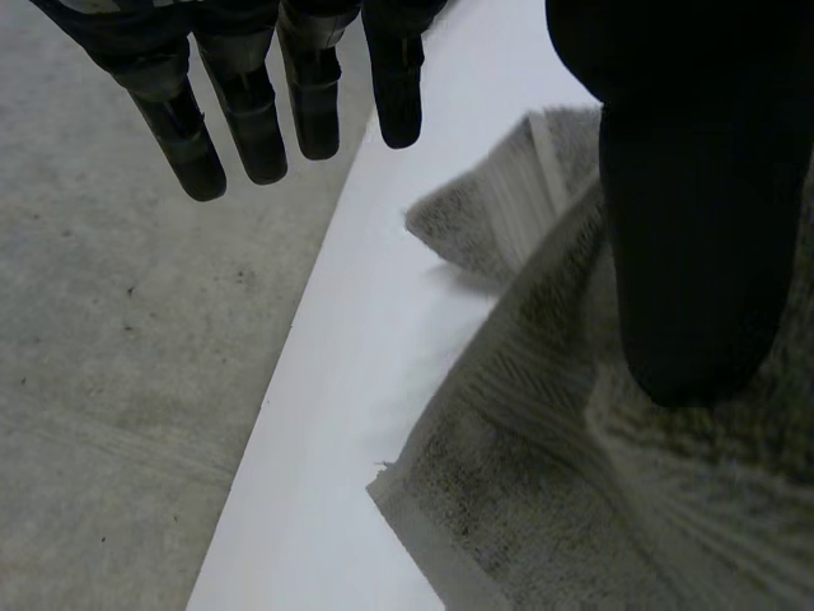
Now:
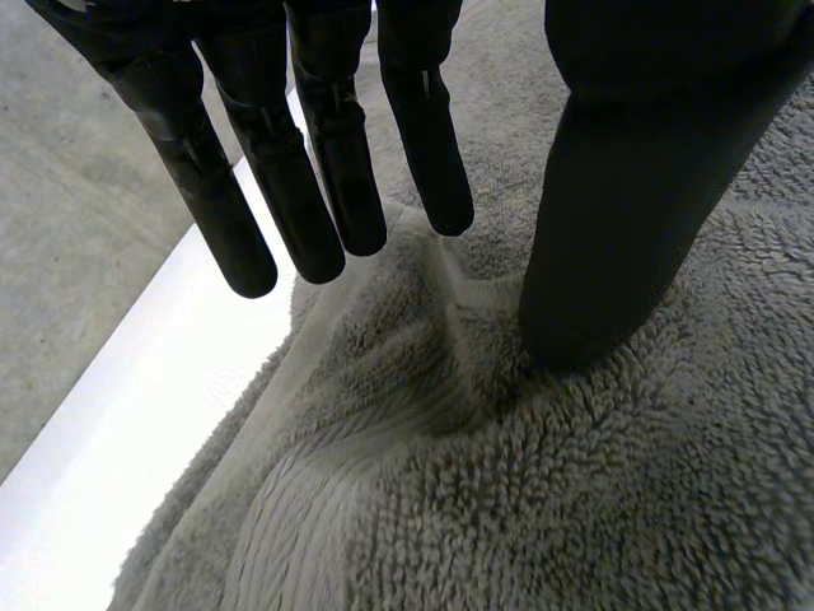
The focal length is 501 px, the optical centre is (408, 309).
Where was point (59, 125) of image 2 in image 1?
[83, 378]
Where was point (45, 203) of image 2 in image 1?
[80, 475]
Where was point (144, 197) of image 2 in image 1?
[190, 427]
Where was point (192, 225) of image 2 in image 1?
[250, 441]
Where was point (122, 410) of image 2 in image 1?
out of view
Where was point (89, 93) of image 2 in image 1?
[111, 332]
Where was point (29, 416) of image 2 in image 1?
out of view
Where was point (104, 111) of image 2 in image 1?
[130, 345]
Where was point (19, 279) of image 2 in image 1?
[62, 583]
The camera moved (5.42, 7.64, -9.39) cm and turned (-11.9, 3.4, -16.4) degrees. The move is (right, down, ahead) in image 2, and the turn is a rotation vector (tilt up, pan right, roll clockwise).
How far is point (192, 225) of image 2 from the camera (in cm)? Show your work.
Same point in image 1: (250, 441)
Lens distortion: small
Without the rotation = (250, 441) rotated by (11.9, -3.4, 16.4) degrees = (205, 284)
Disparity in y = 284 - 225 = 59 px
Pixels from centre = 284 - 309 = -25 px
Depth = (focal length * move down - pixels from centre * move ahead) / disparity = (501 * 7.64 - (-25) * (-9.39)) / 59 = (3827.64 - 234.75) / 59 = 3592.89 / 59 = 60.9 cm
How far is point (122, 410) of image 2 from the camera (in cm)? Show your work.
Same point in image 1: out of view, so can't triangulate
Depth by eye ~ 43.6 cm
